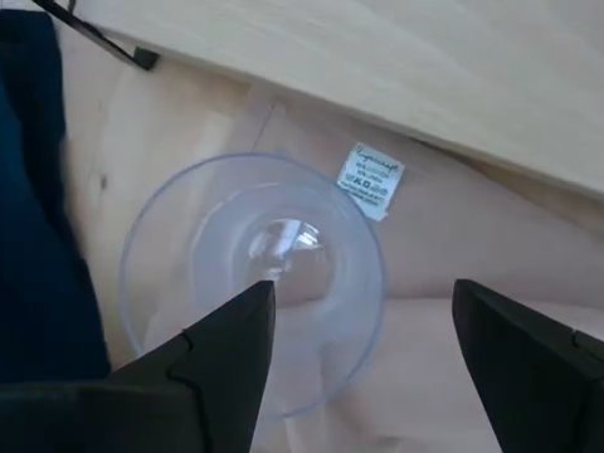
Q: After spinning the image half a turn, is the dark blue cloth @ (11, 313) on the right-hand side?
A: yes
Q: Which half of a mirrored copy of this photo contains the part of the dark blue cloth @ (11, 313), left or right?
A: right
